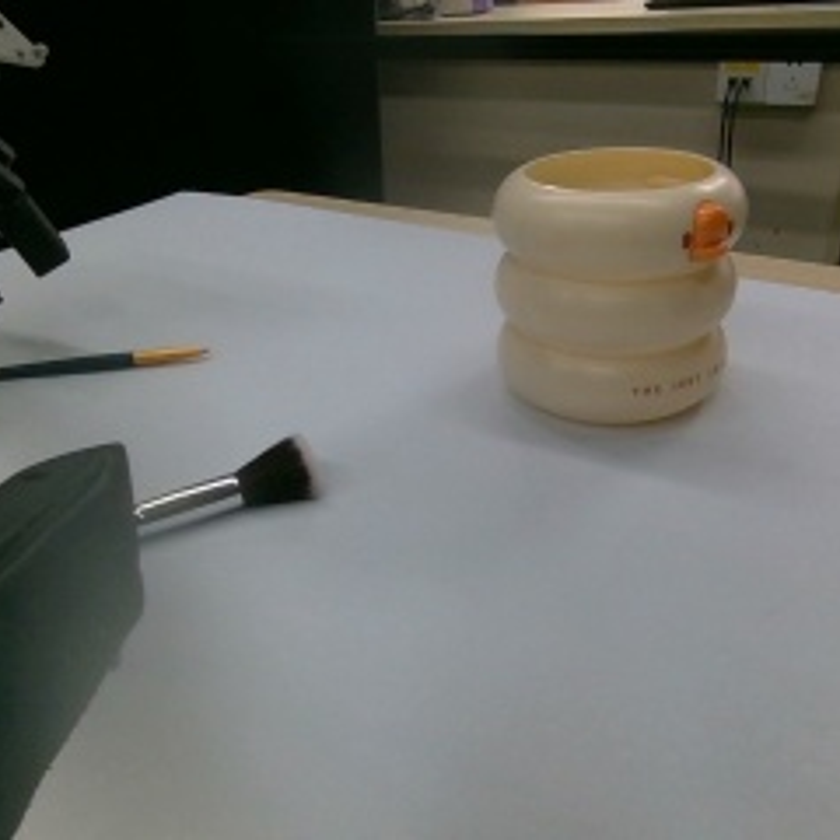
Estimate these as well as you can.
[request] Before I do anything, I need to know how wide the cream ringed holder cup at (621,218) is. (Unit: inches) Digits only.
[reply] 3.8
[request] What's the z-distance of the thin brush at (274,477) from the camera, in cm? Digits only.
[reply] 29.1
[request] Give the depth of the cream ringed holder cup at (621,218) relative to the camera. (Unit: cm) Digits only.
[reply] 27.8
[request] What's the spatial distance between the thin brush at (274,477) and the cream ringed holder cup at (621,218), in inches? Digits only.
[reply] 6.4
